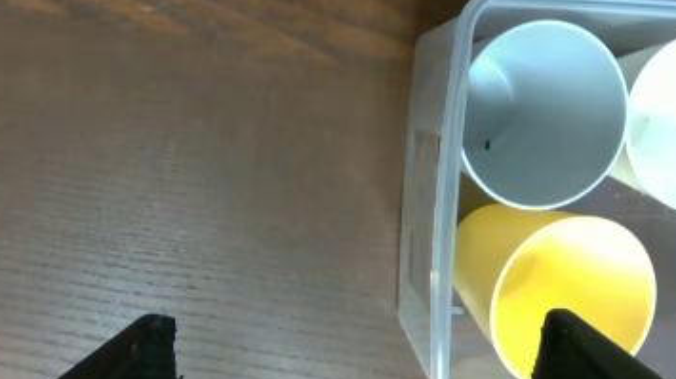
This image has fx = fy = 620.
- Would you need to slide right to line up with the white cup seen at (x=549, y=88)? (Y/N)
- Y
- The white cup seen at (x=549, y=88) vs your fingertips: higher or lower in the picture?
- Higher
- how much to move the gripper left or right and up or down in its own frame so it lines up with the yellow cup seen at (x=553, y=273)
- Right: 4.1 inches, then down: 5.2 inches
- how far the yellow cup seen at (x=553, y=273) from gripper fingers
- About 9.5 inches
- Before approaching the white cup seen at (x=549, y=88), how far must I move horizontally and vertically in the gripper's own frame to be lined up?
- Right: 3.9 inches, then down: 1.8 inches
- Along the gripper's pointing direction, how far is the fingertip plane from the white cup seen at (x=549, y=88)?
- About 8.2 inches
